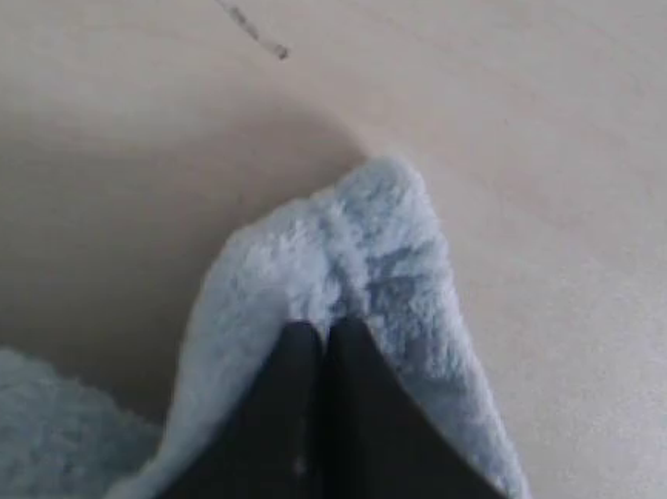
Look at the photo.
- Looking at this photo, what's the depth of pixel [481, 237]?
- Approximately 0.161 m
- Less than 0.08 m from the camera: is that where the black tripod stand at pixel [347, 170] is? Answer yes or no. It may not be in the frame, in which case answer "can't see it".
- can't see it
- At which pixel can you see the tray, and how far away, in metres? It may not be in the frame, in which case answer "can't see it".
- can't see it
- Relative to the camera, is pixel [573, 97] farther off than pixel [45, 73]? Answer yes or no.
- Yes
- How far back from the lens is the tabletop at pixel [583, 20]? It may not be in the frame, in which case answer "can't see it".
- Approximately 0.158 m
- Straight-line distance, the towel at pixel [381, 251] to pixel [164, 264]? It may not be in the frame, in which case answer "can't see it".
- Approximately 0.040 m
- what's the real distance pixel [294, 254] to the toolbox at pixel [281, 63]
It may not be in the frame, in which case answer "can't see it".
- can't see it
